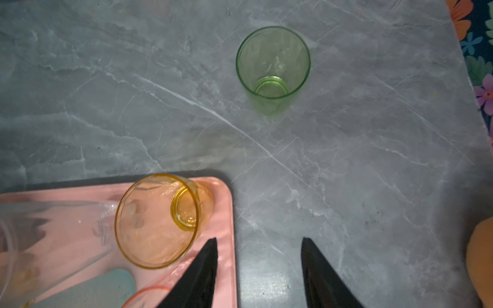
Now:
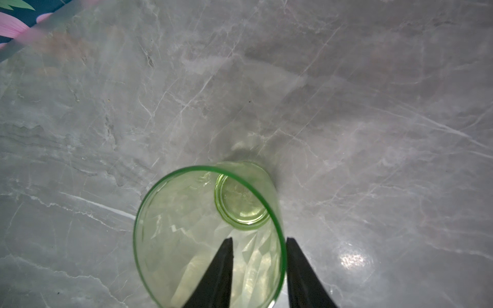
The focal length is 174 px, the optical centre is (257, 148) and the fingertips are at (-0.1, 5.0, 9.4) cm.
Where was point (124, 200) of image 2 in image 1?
[184, 88]
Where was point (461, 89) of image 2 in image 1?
[392, 67]
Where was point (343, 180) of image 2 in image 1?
[330, 100]
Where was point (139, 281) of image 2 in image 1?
[176, 146]
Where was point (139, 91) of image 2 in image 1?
[216, 27]
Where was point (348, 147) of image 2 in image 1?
[335, 83]
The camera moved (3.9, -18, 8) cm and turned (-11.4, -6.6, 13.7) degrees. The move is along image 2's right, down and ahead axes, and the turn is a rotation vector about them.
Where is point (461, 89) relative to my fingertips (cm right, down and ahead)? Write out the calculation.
In image 1: (392, 67)
Lens distortion: small
With the camera's turn undone = (392, 67) rotated by (11.4, 6.6, -13.7) degrees = (418, -35)
Shift in y = -35 − 89 = -124 px
Pixels from centre = -35 − 148 = -183 px
Depth = (focal length × move down − pixels from centre × move ahead) / shift = (174 × (-18) − (-183) × 8) / (-124) = (-3132 − (-1464)) / (-124) = -1668 / (-124) = 13.5 cm
Right of the camera ≈ 16.0 cm
Down from the camera ≈ -4.3 cm
Offset = (right, down, depth) − fingertips = (16.0, -4.3, 13.5) − (-0.1, 5.0, 9.4) = (16.1, -9.3, 4.1) cm
Is that point where the fingertips would close? no
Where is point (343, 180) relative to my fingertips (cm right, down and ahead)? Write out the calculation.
In image 1: (330, 100)
Lens distortion: small
With the camera's turn undone = (330, 100) rotated by (11.4, 6.6, -13.7) degrees = (343, 34)
Shift in y = 34 − 180 = -146 px
Pixels from centre = 34 − 148 = -114 px
Depth = (focal length × move down − pixels from centre × move ahead) / shift = (174 × (-18) − (-114) × 8) / (-146) = (-3132 − (-912)) / (-146) = -2220 / (-146) = 15.2 cm
Right of the camera ≈ 7.6 cm
Down from the camera ≈ 2.6 cm
Offset = (right, down, depth) − fingertips = (7.6, 2.6, 15.2) − (-0.1, 5.0, 9.4) = (7.7, -2.4, 5.8) cm
Is that point where the fingertips would close? no
